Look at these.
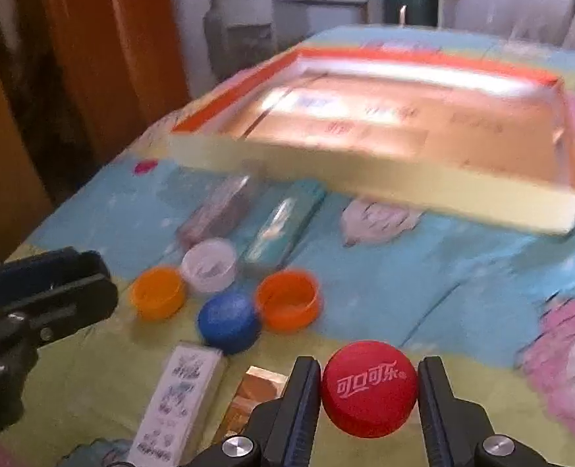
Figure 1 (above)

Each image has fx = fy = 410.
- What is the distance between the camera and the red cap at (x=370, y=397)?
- Approx. 103 millimetres
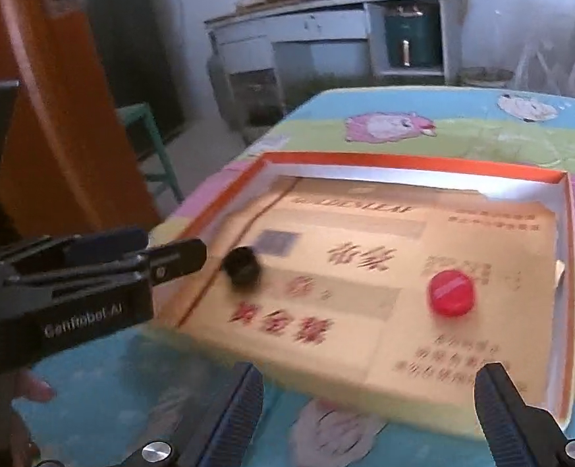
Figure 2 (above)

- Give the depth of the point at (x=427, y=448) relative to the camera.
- Approx. 172 millimetres
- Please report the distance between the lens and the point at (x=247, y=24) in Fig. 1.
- Approx. 1927 millimetres
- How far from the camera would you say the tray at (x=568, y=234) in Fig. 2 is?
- Approx. 231 millimetres
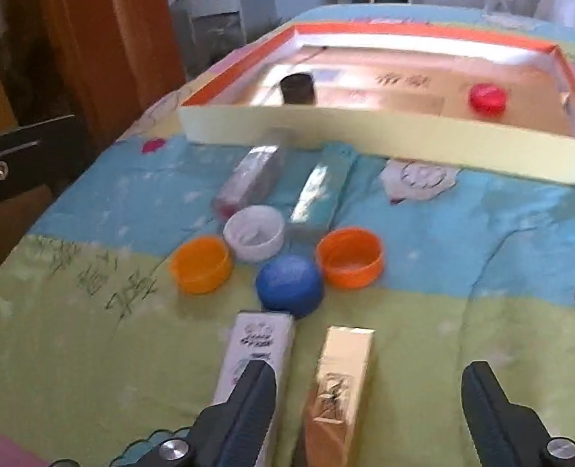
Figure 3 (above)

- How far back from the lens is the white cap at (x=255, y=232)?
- Approx. 209 millimetres
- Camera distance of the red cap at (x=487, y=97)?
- Approx. 267 millimetres
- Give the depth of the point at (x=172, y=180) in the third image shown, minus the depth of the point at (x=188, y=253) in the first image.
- 51 millimetres
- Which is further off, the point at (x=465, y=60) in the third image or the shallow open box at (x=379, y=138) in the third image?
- The point at (x=465, y=60) in the third image
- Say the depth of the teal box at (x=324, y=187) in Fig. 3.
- Approx. 225 millimetres
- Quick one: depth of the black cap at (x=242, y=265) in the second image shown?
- Approx. 306 millimetres
